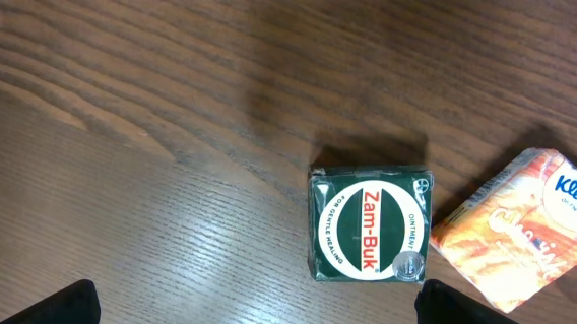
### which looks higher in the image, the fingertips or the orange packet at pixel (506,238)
The orange packet at pixel (506,238).

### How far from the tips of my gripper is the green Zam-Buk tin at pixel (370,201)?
10.1 cm.

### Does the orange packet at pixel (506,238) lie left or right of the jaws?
Right.

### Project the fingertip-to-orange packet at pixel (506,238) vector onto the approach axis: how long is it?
6.7 cm.

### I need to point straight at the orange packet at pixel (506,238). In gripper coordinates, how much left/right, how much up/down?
12.9 cm right / 2.6 cm down.

